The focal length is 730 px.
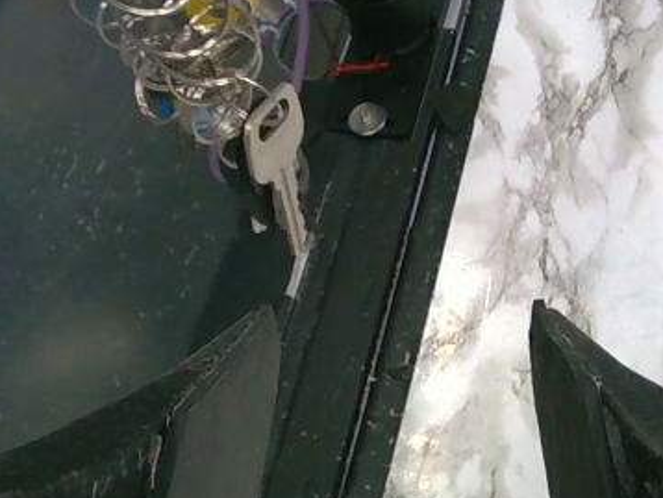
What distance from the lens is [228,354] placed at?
122 mm

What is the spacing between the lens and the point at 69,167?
621mm

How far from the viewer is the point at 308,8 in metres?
0.621

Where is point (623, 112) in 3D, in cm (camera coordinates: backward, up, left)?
(-48.9, 9.7, -20.6)

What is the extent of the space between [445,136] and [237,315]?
0.196 meters

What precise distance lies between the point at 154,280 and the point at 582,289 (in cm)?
29.9

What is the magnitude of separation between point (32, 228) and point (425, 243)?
0.313m

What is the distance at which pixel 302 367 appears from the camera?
0.477 meters

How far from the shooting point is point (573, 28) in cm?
53.6

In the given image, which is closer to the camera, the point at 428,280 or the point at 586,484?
the point at 586,484

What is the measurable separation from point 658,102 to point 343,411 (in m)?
0.302

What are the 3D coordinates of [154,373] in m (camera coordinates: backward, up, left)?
(-0.507, -0.082, 0.116)

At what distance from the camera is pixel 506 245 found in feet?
1.545

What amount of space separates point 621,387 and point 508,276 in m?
0.373

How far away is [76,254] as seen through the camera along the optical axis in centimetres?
57.5

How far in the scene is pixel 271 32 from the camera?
619 millimetres

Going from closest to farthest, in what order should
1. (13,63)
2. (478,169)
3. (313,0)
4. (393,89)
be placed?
1. (478,169)
2. (393,89)
3. (313,0)
4. (13,63)

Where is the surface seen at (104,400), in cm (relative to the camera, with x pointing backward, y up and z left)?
(-50.9, -10.0, 14.8)

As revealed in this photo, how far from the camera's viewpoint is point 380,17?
1.730 feet

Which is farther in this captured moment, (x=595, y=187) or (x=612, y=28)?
(x=612, y=28)

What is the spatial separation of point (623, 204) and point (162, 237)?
33.1 centimetres

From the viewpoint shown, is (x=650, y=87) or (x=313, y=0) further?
(x=313, y=0)

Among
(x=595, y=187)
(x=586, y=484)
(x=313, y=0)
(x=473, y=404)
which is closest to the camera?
(x=586, y=484)
